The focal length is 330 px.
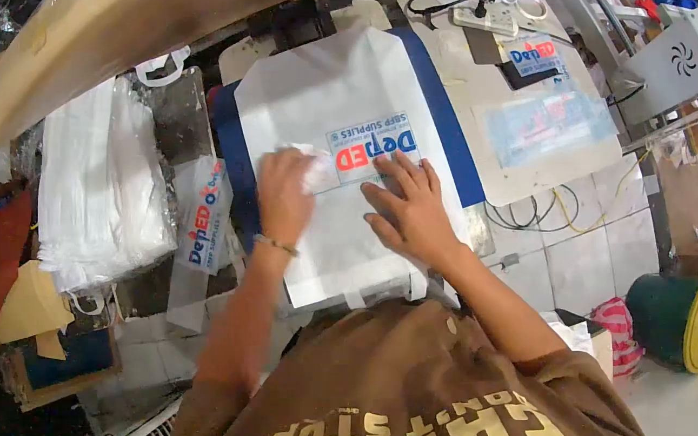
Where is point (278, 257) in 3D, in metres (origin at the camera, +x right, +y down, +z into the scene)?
(-0.096, 0.053, 0.445)

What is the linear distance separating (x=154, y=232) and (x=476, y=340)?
0.609m

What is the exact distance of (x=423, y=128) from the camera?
492 mm

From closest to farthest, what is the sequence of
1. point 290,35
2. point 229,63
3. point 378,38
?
point 378,38, point 290,35, point 229,63

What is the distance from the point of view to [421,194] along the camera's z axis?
449mm

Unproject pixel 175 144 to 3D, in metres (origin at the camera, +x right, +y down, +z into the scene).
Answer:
(-0.387, -0.166, 0.659)

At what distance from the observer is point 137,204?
1.895 ft

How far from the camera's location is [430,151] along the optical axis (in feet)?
1.609

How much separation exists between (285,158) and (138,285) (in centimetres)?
49.7

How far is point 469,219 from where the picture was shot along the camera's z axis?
0.489 metres

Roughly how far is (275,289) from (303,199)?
0.433 feet

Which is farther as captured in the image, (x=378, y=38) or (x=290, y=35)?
(x=290, y=35)

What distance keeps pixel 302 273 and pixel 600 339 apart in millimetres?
990

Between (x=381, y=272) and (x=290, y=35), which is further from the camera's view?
(x=290, y=35)

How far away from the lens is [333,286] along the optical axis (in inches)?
19.93

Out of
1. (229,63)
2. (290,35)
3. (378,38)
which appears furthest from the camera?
(229,63)

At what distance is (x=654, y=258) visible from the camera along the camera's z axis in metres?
1.101

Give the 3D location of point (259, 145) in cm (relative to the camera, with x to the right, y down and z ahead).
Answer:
(-14.4, -11.6, 51.3)

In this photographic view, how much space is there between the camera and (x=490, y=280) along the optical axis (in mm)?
412

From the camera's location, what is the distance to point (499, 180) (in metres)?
0.608

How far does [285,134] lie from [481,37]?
48.4 centimetres

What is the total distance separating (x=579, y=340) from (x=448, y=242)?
0.741 metres

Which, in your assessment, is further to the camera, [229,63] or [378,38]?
[229,63]
